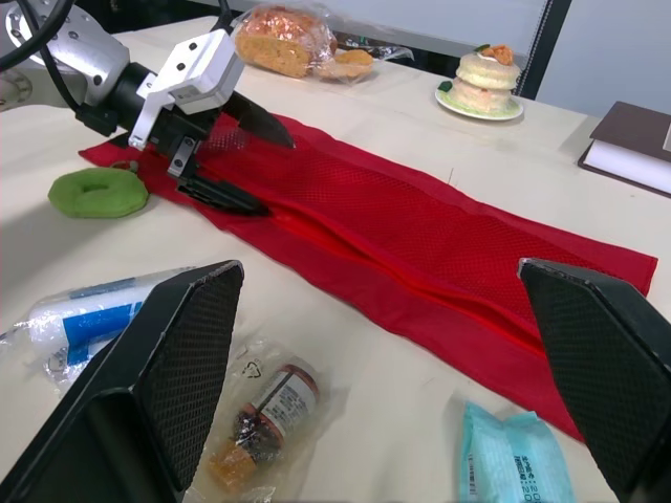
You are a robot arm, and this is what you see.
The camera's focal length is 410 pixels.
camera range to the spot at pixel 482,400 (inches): 9
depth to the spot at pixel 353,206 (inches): 14
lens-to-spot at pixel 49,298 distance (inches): 10
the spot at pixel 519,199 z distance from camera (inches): 17
